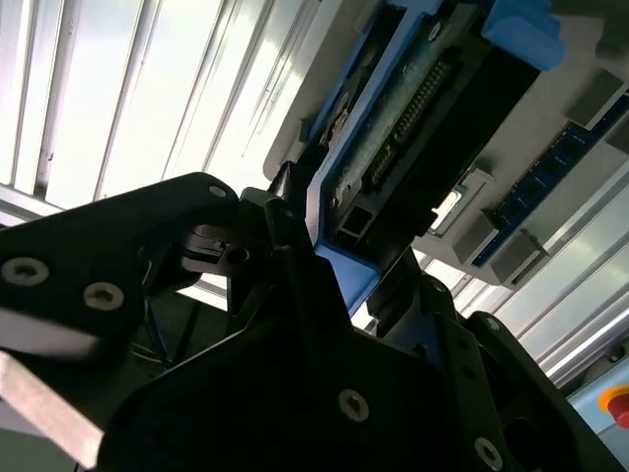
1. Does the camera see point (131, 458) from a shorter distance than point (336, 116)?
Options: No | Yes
Yes
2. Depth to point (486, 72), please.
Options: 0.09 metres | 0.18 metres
0.09 metres
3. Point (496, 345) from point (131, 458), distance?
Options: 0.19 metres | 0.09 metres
0.09 metres
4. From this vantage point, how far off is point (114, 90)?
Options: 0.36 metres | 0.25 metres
0.25 metres
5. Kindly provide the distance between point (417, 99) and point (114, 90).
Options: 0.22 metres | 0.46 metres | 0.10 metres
0.22 metres
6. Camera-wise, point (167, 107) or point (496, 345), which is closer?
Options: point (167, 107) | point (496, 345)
point (496, 345)
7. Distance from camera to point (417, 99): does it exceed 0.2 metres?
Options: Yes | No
No
